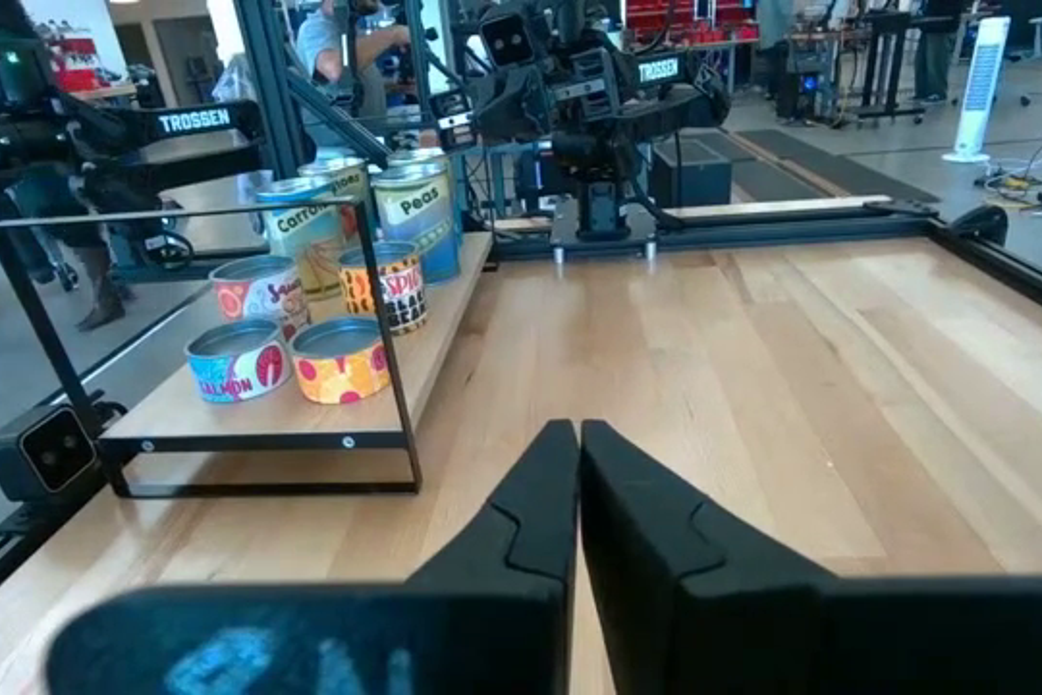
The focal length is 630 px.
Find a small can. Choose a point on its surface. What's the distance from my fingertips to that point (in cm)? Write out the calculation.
Where the fingertips would meet: pixel (587, 450), depth ≈ 10.9 cm
Small can: pixel (336, 346), depth ≈ 40.1 cm
Forward = object depth − fingertip depth = 40.1 − 10.9 = 29.2 cm
Right of the fingertips ≈ -13.2 cm
Down from the fingertips ≈ -1.7 cm
Total distance = √(forward² + right² + down²) = √(29.2² + (-13.2)² + (-1.7)²) = 32.1 cm
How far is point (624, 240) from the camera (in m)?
0.736
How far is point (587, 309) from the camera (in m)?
0.612
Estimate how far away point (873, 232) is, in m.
0.721
